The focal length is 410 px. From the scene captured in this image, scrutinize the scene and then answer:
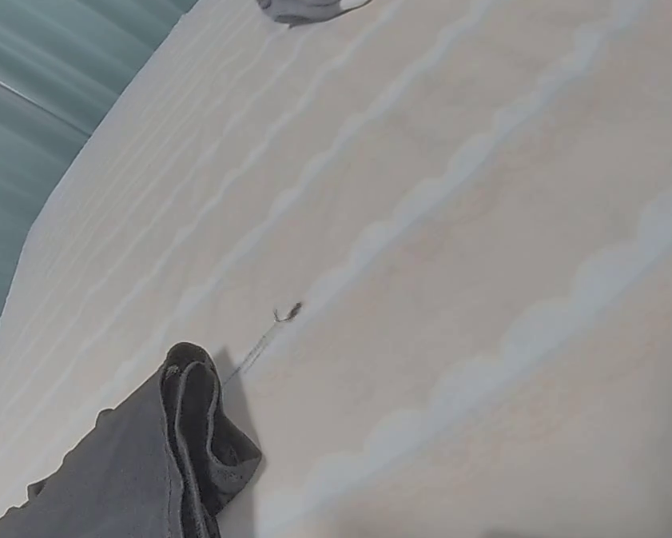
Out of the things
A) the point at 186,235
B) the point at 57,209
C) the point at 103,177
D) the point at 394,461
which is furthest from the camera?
the point at 57,209

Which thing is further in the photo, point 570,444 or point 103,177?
point 103,177

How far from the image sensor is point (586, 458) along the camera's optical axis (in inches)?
3.91

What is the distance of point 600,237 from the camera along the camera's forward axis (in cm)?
12.9

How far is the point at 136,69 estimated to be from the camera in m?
1.350

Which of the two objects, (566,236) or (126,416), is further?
(126,416)

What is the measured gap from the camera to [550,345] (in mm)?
121

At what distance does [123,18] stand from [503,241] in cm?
157.1

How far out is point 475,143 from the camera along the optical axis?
18.0 centimetres

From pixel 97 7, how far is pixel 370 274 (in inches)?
61.12

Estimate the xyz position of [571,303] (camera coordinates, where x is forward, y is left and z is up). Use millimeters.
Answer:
(124, -73, -8)

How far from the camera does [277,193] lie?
0.253 meters

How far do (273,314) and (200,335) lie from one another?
5.9 cm

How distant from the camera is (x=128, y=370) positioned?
0.265 m

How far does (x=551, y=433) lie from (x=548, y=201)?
0.079 m

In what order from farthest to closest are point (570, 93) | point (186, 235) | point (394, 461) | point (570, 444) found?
point (186, 235)
point (570, 93)
point (394, 461)
point (570, 444)

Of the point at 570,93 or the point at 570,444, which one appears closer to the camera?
the point at 570,444

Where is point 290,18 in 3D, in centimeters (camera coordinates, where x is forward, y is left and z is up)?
(36.3, 3.2, 23.0)

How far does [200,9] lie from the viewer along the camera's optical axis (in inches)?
35.35

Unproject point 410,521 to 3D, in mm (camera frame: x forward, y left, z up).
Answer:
(115, -26, -76)

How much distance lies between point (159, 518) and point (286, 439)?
0.068m

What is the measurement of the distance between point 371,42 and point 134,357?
0.898ft

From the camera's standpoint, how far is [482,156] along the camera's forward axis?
0.569ft
